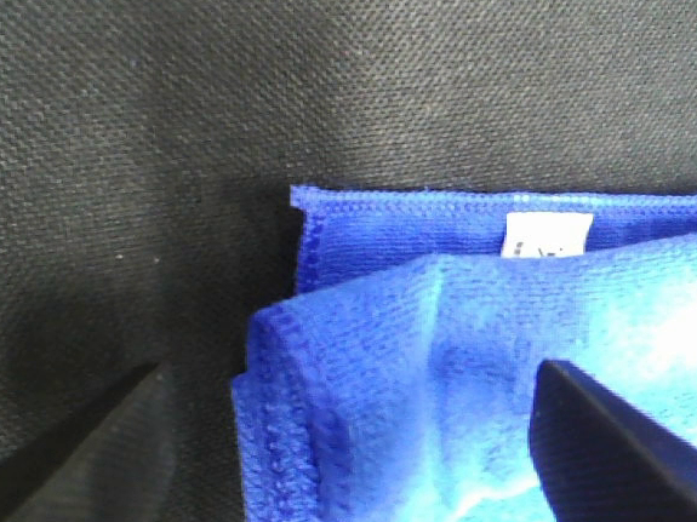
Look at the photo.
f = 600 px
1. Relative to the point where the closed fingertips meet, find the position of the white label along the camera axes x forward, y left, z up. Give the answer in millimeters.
(37, -49, 35)
